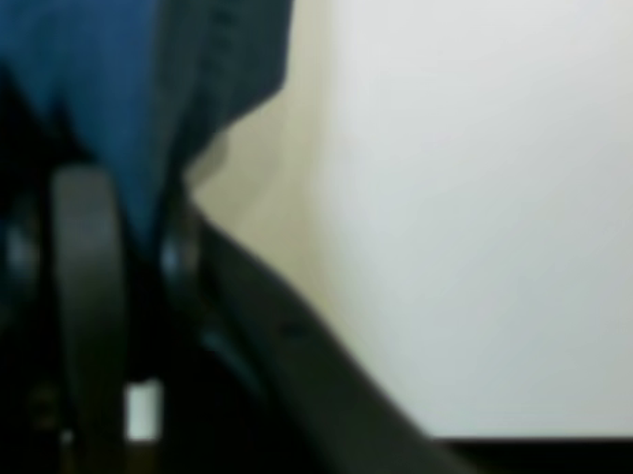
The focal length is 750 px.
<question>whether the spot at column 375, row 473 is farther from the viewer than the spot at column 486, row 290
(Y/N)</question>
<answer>N</answer>
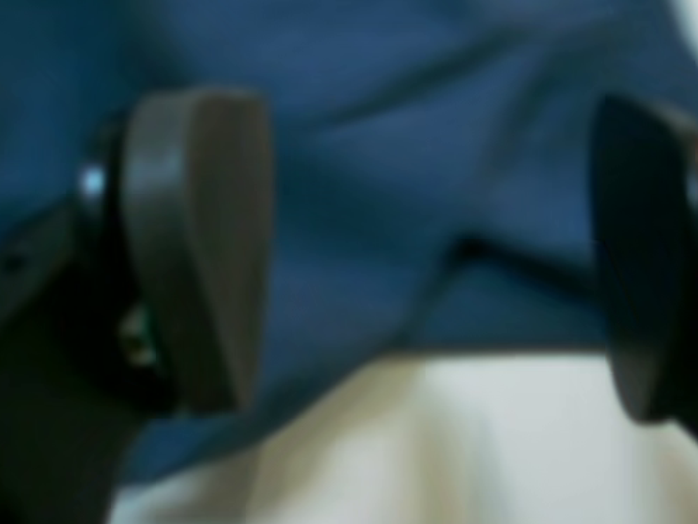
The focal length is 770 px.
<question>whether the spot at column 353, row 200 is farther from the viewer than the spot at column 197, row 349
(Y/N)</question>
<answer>Y</answer>
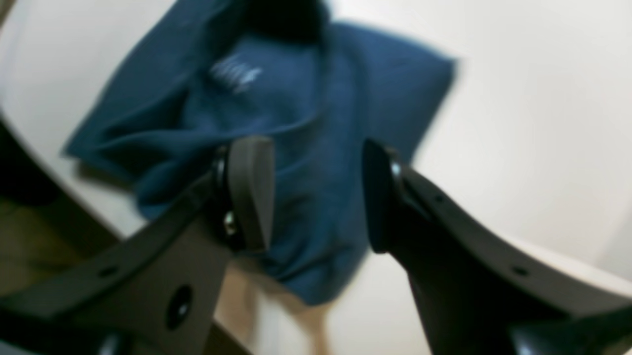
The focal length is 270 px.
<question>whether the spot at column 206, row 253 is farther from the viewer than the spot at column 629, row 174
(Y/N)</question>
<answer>N</answer>
